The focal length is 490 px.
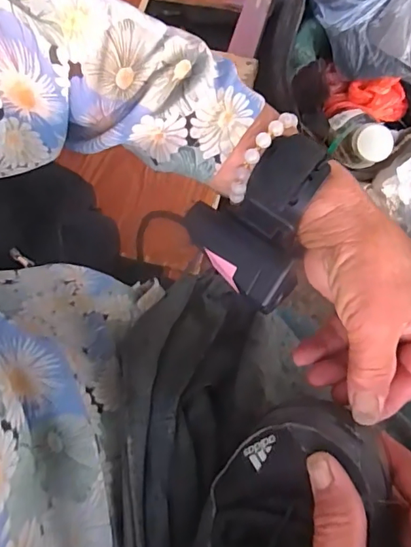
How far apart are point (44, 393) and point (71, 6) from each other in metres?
0.199

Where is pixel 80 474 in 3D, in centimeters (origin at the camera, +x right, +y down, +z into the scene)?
(-5.9, 9.6, 27.5)

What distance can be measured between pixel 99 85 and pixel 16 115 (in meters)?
0.046

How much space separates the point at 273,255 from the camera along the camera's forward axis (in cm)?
25.7

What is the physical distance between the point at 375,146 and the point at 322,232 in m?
0.256

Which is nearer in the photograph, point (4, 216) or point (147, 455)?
point (147, 455)

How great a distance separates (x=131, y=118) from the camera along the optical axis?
0.815 ft

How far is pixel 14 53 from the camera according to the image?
228 millimetres

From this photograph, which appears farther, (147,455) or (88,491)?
(147,455)

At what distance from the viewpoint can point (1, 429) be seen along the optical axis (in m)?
0.248

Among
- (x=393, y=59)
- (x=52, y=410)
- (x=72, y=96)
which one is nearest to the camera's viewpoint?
(x=72, y=96)

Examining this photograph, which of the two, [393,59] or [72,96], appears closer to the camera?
[72,96]

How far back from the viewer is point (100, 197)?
1.944 feet

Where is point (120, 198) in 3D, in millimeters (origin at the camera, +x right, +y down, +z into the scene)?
(-96, -92, 589)

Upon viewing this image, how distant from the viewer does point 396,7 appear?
49.7cm

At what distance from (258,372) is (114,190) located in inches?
13.36

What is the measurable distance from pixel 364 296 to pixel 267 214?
6.9 centimetres

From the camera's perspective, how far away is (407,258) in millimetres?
229

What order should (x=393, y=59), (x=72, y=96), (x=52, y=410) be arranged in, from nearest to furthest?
(x=72, y=96)
(x=52, y=410)
(x=393, y=59)

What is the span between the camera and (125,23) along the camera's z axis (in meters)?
0.245

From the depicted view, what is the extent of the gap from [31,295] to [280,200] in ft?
0.697

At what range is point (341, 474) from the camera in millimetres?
244

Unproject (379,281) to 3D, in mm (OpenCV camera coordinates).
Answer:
(85, 3, 231)
